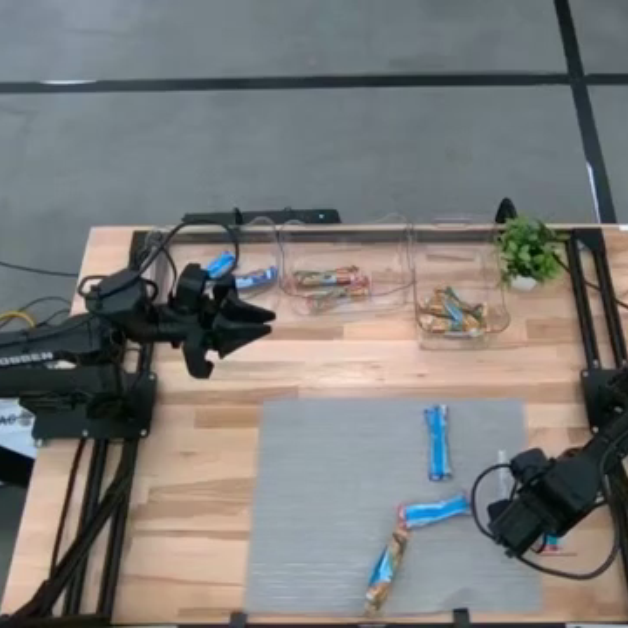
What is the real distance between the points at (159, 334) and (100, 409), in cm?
23.9
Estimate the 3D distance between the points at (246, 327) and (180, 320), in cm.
9.4
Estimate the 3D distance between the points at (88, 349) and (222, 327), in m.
0.188
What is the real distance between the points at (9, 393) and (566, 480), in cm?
79.7
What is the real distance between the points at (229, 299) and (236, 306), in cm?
1.4
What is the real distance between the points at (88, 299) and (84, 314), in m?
0.083
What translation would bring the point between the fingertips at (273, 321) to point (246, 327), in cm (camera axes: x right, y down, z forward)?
-3.2, 0.7, -2.6
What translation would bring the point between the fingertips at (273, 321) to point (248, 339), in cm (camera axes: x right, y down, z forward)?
-3.2, 2.4, -1.5
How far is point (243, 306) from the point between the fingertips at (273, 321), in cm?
5.2
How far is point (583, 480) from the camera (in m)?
0.703
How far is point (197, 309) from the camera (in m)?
0.770
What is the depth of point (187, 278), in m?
0.738
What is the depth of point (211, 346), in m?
0.753
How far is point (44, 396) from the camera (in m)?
0.864
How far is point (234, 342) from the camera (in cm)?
77.0
